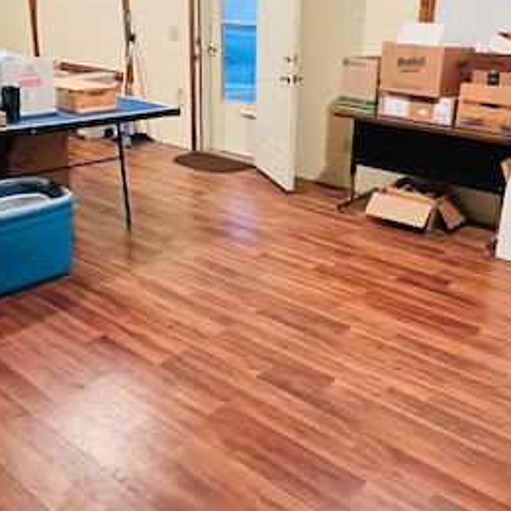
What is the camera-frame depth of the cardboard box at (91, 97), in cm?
330.1
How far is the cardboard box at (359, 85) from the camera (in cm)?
407.8
